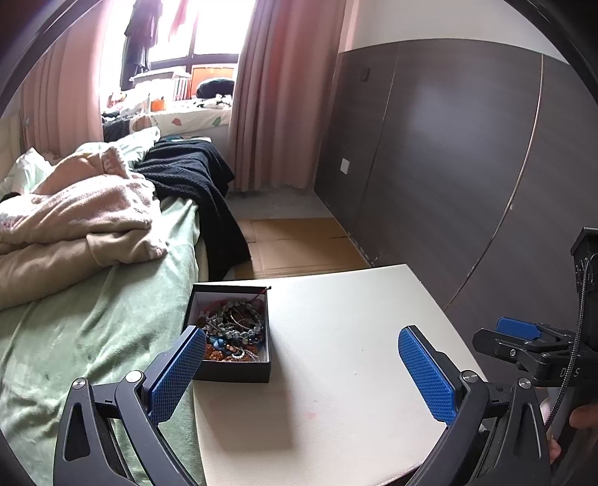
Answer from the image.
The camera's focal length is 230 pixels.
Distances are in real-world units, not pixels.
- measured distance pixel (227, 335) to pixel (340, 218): 131cm.
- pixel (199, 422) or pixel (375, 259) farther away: Pixel (375, 259).
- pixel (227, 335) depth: 26cm.
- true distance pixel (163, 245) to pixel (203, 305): 20cm.
